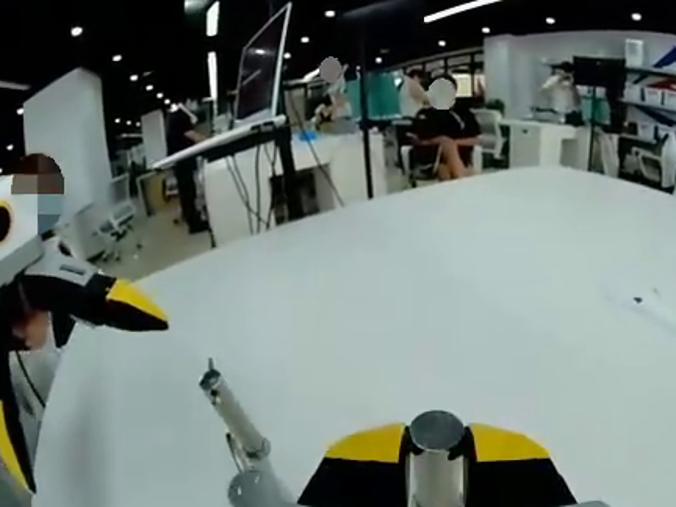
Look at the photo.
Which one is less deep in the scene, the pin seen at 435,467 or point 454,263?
The pin seen at 435,467
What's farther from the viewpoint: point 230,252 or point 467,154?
Point 467,154
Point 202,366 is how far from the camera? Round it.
~10 inches
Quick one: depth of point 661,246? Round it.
~11 inches
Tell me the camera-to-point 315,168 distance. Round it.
~83 inches
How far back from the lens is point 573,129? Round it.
~110 inches
